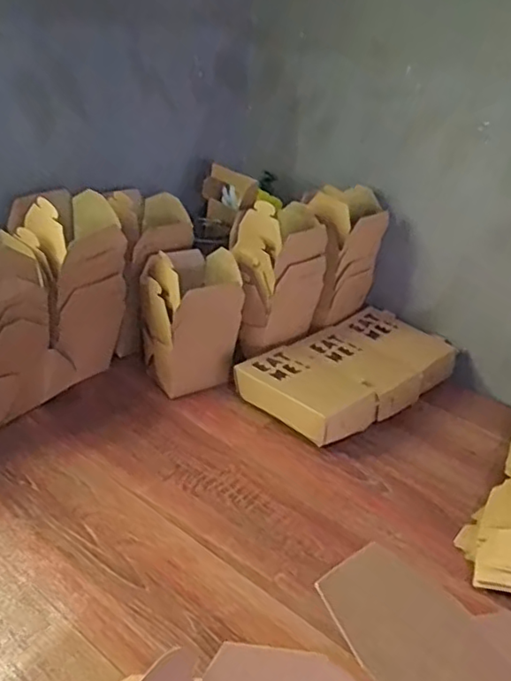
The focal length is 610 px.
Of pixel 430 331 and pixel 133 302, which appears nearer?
pixel 133 302

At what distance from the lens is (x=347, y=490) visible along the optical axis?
0.631 m

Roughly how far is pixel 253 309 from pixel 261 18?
44.9cm

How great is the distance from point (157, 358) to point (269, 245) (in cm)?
18.8

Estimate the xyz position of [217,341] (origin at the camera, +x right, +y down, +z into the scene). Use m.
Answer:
(-0.047, 0.001, 0.736)

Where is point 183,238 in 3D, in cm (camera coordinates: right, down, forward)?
(-9.0, -12.7, 76.4)

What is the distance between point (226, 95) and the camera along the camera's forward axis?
96.2 cm

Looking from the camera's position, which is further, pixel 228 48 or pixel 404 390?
pixel 228 48

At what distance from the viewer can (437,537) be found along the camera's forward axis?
1.918ft

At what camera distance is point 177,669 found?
0.173 meters

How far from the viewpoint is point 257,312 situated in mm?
751

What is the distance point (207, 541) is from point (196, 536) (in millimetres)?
11

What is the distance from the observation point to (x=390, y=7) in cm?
78.2

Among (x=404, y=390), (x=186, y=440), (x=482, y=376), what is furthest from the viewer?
(x=482, y=376)

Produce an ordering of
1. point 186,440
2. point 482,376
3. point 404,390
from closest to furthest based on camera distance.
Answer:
point 186,440 → point 404,390 → point 482,376

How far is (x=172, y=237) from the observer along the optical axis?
2.458 ft

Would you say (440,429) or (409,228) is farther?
(409,228)

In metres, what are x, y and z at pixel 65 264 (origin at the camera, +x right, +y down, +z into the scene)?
(-0.193, -0.077, 0.616)

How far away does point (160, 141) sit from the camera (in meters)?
0.972

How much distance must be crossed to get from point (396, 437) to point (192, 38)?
62.4 cm

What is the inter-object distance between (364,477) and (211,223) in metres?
0.436

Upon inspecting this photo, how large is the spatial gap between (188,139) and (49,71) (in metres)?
0.261

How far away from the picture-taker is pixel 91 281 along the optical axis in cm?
66.1
